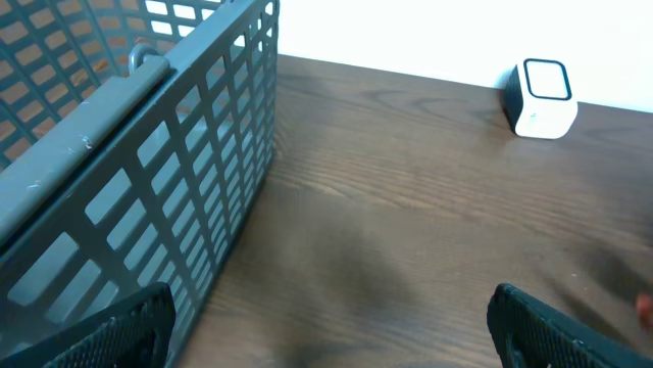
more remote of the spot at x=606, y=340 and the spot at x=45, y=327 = the spot at x=45, y=327
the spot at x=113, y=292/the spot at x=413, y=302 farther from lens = the spot at x=413, y=302
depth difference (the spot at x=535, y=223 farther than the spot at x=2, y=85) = 11.8 centimetres
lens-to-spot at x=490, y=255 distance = 41.0 centimetres
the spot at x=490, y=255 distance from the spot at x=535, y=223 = 9.2 centimetres
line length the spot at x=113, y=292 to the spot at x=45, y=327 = 4.3 centimetres
